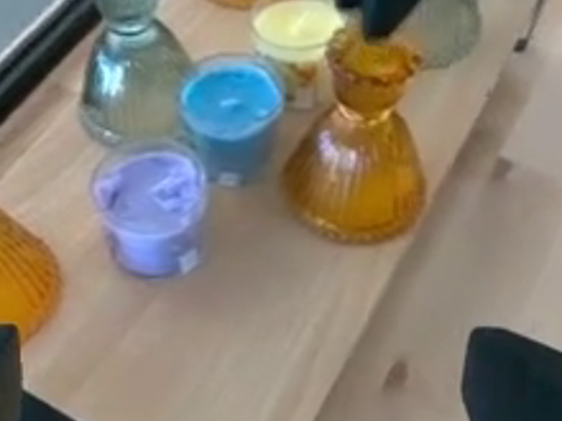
The spot at pixel (287, 414) has a depth from the camera of 343 millimetres.
The spot at pixel (412, 179) has a depth from the camera of 393 millimetres.
The spot at pixel (80, 77) has a depth from the camera of 520 millimetres.
